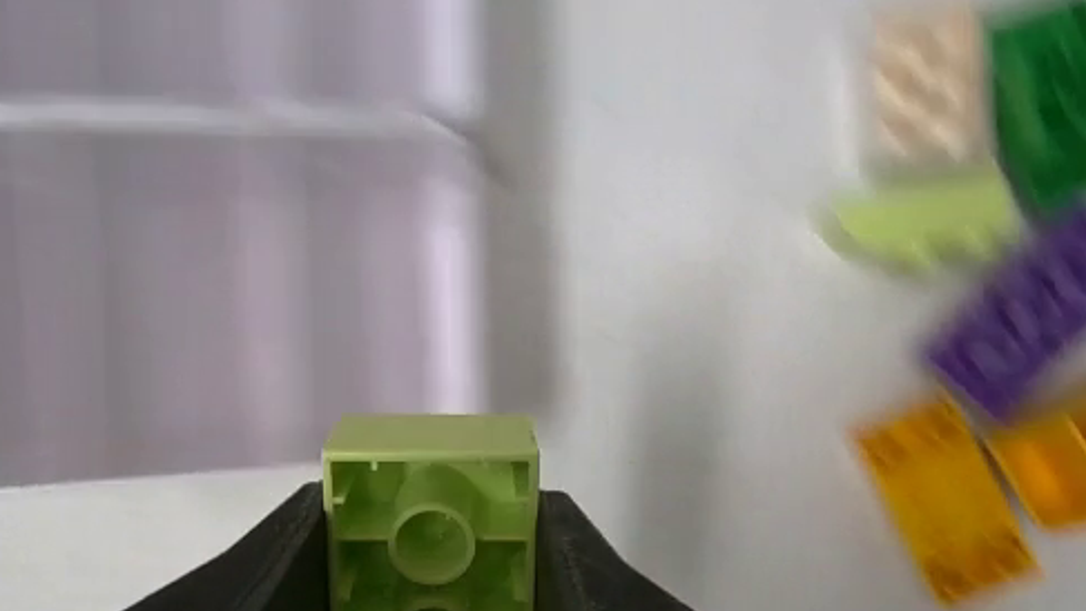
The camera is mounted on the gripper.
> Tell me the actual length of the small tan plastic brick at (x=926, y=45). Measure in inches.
The actual length of the small tan plastic brick at (x=926, y=45) is close to 2.0 in.
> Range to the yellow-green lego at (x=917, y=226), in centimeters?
The estimated depth of the yellow-green lego at (x=917, y=226) from the camera is 25.9 cm.
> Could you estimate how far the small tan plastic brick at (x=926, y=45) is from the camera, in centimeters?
The estimated depth of the small tan plastic brick at (x=926, y=45) from the camera is 26.6 cm.
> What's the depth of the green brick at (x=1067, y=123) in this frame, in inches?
The distance from the camera to the green brick at (x=1067, y=123) is 9.8 in.
